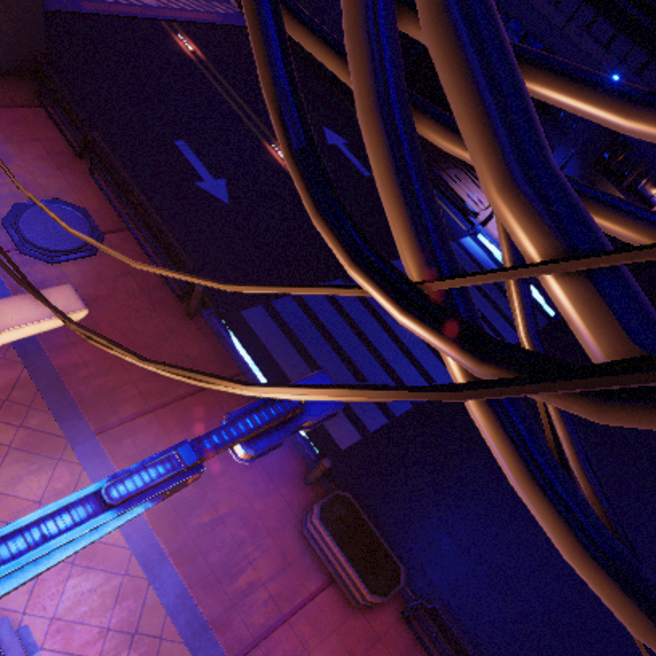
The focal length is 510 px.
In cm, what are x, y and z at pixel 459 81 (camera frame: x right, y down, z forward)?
(37, -68, 157)

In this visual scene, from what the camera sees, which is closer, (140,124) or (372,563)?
(372,563)

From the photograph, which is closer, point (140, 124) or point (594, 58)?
point (140, 124)

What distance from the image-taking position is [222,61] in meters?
21.5

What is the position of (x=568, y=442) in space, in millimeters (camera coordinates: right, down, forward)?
(951, 469, 2044)

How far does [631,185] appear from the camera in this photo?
21.6 meters

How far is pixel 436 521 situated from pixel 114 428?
304 inches

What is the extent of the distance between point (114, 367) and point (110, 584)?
4.52m

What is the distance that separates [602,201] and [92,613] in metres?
9.28

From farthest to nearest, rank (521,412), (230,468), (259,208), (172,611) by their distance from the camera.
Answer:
(259,208)
(230,468)
(172,611)
(521,412)

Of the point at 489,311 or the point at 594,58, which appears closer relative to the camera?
the point at 489,311

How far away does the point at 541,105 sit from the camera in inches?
917

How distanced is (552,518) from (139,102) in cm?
1895

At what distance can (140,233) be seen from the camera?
540 inches

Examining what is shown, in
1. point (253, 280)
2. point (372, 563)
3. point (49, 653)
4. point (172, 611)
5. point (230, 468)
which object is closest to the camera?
point (49, 653)

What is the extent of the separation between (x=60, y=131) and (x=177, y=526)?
1166cm

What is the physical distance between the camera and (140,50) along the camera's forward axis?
19.6 meters

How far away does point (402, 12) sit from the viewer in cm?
223

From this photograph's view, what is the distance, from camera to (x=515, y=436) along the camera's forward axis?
2001mm

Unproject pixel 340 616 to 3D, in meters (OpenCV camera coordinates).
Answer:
(0.23, 5.71, 9.54)

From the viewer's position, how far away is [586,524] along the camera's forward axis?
1914 millimetres

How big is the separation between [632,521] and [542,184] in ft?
55.7

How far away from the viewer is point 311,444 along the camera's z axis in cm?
1177
